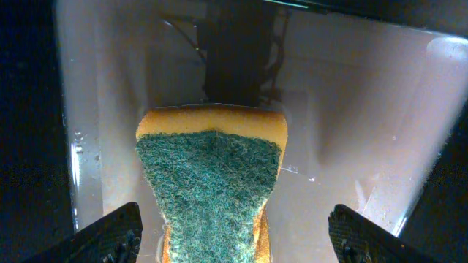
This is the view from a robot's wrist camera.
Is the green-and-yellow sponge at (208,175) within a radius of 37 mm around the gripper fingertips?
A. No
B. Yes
B
